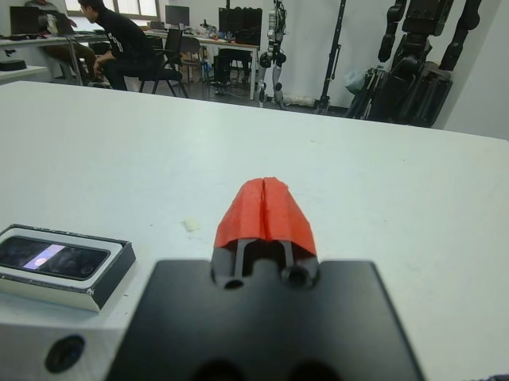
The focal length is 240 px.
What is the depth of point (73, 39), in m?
2.115
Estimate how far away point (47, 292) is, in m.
0.152
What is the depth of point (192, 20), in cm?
315.4
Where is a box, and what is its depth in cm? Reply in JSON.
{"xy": [47, 279], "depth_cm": 15.2}
